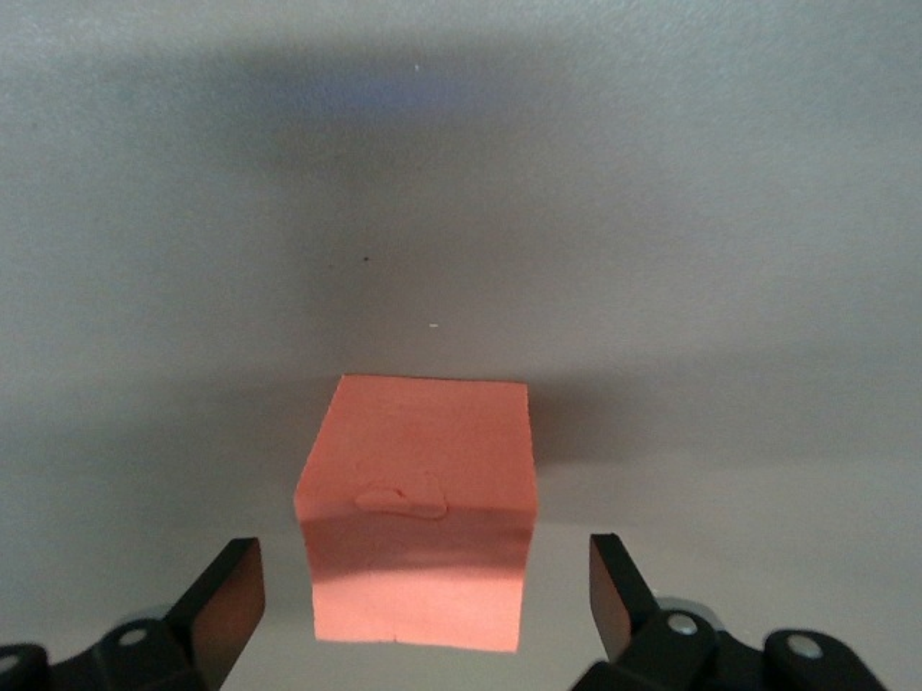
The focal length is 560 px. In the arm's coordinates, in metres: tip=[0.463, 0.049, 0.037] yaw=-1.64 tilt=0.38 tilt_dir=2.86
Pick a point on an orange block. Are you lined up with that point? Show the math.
Orange block: at (419, 504)
Where the gripper would land: (427, 550)
Error right in the image ≈ 0.000 m
Error up in the image ≈ 0.028 m
Image right, in the arm's axes = (cos(yaw), sin(yaw)) = (cos(-1.64), sin(-1.64)) = (-0.069, -0.998)
Image up, in the arm's axes = (-sin(yaw), cos(yaw)) = (0.998, -0.069)
Move = error right · image right + error up · image up = 0.000 · (-0.069, -0.998) + 0.028 · (0.998, -0.069) = (0.028, -0.002) m
Goal = tip + move = (0.463, 0.049) + (0.028, -0.002) = (0.491, 0.047) m
Distance to move = √(0.028² + (-0.002)²) = 0.028 m
Lined up (within 0.02 m)? 0.028 ≥ 0.02, so no
